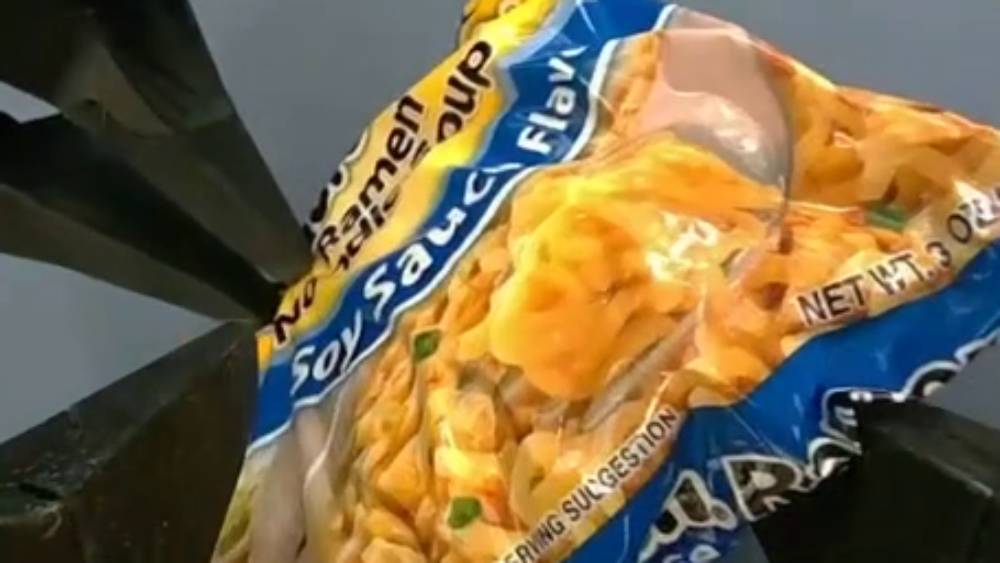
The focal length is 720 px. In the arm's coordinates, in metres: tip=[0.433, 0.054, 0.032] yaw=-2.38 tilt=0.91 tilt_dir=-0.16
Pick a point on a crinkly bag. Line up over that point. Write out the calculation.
Crinkly bag: at (662, 240)
Where the gripper would land: (493, 357)
Offset right in the picture: about 0.029 m
Offset up in the picture: about 0.012 m
Picture right, in the arm's axes = (cos(yaw), sin(yaw)) = (cos(-2.38), sin(-2.38)) = (-0.724, -0.690)
Picture up, in the arm's axes = (-sin(yaw), cos(yaw)) = (0.690, -0.724)
Move = offset right * picture right + offset up * picture up = 0.029 * (-0.724, -0.690) + 0.012 * (0.690, -0.724) = (-0.013, -0.029) m
Goal = tip + move = (0.433, 0.054) + (-0.013, -0.029) = (0.420, 0.025) m
Length of the move = sqrt((-0.013)^2 + (-0.029)^2) = 0.032 m
Lined up before the move (within 0.02 m)? 0.032 >= 0.02, so no
